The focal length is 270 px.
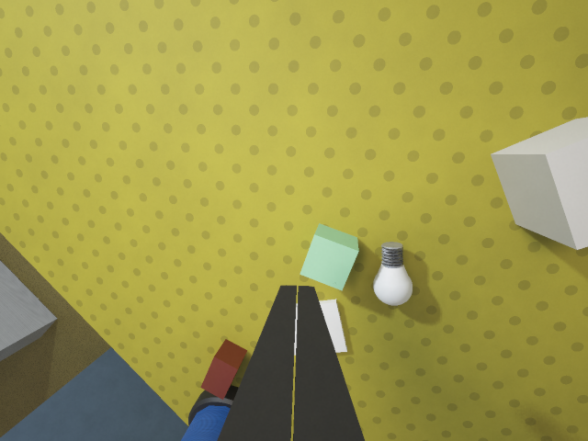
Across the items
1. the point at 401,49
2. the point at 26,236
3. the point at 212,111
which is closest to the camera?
the point at 401,49

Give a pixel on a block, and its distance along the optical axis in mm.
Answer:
(549, 182), 155 mm

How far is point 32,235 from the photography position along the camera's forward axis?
1.022ft

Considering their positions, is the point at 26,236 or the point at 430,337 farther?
the point at 26,236

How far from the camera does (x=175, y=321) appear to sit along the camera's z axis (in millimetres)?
301

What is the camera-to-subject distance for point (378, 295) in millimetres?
224

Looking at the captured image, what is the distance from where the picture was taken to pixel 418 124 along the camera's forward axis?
0.211m

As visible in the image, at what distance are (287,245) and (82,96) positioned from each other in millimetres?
239

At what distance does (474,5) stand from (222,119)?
0.201 meters

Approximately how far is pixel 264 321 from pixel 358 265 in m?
0.113

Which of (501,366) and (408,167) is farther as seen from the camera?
(501,366)

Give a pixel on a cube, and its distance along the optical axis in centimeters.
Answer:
(331, 256), 21.2 centimeters

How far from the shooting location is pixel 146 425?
1.171 metres

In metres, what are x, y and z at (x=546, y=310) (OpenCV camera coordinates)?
(0.207, 0.073, 0.225)

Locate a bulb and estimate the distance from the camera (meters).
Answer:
[392,276], 0.216 meters

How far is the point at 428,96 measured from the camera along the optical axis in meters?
0.206

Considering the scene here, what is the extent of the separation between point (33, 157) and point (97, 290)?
6.12 inches

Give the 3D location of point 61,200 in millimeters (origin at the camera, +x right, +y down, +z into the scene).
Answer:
(-248, -21, 293)

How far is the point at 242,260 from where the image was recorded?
26.8cm

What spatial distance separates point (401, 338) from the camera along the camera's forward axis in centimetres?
25.5
